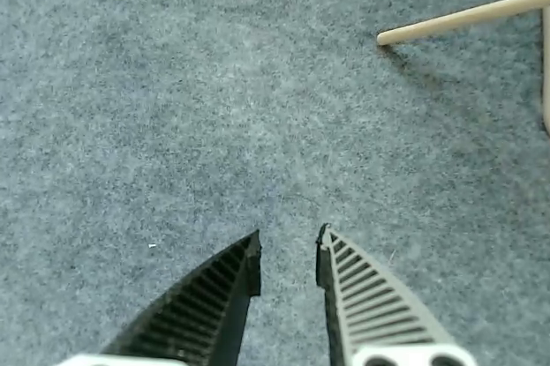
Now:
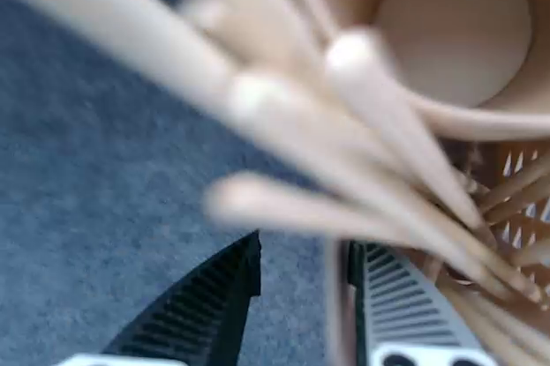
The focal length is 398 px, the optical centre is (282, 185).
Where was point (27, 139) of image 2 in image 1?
out of view
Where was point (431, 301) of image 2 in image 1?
on the gripper
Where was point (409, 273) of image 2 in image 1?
on the gripper
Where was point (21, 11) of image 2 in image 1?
out of view
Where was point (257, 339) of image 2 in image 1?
[174, 149]
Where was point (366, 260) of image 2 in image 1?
on the gripper
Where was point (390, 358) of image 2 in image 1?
on the gripper
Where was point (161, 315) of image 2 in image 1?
on the gripper
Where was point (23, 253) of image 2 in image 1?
out of view
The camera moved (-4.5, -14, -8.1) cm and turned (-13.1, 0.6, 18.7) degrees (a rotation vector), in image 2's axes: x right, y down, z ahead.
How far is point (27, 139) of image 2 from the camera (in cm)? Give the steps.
Match in image 1: out of view, so can't triangulate
Depth ≈ 27.4 cm
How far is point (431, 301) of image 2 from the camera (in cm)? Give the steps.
Match in image 1: it moves with the camera, so can't triangulate
Depth ≈ 9.4 cm
